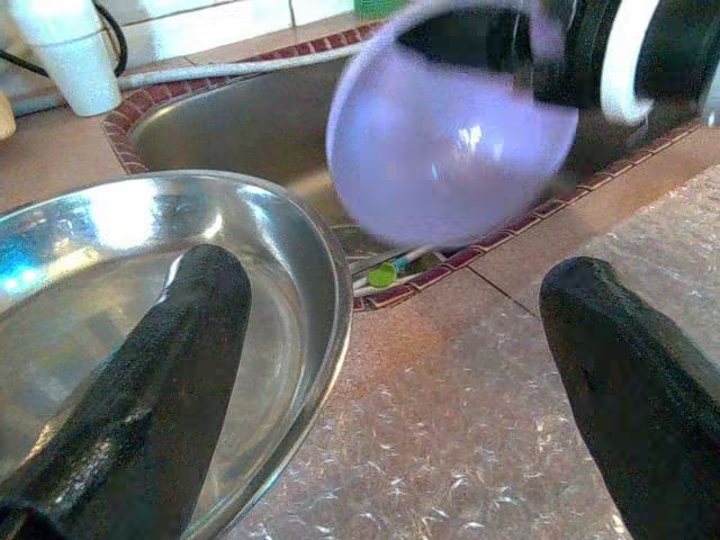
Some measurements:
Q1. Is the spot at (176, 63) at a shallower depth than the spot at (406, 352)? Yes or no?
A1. no

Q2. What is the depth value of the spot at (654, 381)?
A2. about 66 millimetres

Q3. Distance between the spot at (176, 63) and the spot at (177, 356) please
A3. about 459 millimetres

